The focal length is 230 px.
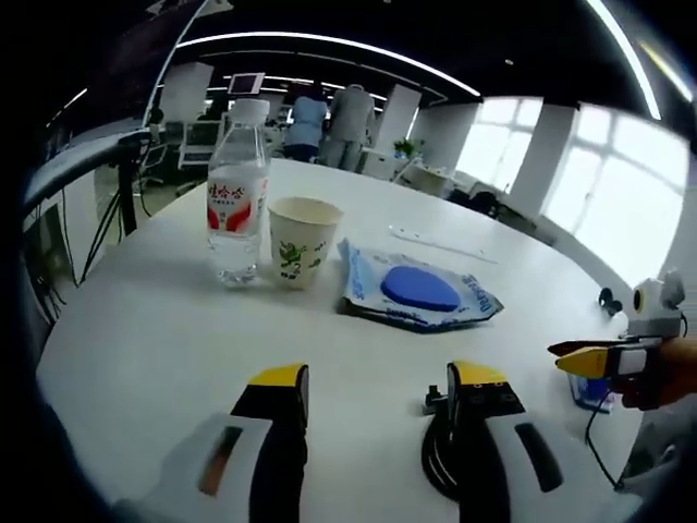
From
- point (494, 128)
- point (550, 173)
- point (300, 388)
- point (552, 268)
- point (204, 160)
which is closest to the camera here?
point (300, 388)

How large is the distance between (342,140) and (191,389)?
262.9 centimetres

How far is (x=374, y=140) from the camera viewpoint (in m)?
4.916

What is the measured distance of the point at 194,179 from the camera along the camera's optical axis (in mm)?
2020

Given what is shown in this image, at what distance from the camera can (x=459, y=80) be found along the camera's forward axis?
9.669 ft

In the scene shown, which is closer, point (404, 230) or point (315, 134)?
point (404, 230)

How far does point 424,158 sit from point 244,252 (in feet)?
19.866

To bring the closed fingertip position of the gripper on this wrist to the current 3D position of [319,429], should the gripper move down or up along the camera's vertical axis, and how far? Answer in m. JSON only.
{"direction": "down", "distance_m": 0.058}

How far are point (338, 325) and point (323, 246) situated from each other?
77 mm

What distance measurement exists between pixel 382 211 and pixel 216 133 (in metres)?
2.172

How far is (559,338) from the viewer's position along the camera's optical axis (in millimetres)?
314

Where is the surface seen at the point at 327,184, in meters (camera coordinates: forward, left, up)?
(0.640, 0.127, 0.248)

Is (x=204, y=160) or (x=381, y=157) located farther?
(x=381, y=157)

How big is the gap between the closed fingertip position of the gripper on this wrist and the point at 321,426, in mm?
64

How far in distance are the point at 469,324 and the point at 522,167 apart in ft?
11.192

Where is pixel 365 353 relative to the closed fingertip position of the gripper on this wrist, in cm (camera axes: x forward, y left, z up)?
(7.2, 0.2, -2.5)

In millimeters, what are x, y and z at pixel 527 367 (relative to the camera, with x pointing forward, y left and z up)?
(230, -205, -129)

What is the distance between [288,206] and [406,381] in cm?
20.7

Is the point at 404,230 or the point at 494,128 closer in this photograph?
the point at 404,230

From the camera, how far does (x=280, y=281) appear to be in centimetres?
23.3

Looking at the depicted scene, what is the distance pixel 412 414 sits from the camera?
0.506ft

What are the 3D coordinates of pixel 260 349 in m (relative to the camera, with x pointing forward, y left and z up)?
(0.164, 0.089, -0.065)

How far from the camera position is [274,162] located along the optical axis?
747 millimetres

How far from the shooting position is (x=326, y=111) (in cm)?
202.4

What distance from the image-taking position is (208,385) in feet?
0.392

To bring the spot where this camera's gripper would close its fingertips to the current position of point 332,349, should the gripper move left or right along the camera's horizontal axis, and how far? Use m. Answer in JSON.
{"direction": "left", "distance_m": 0.030}

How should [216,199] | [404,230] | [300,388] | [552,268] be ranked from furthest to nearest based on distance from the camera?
[552,268] → [404,230] → [216,199] → [300,388]
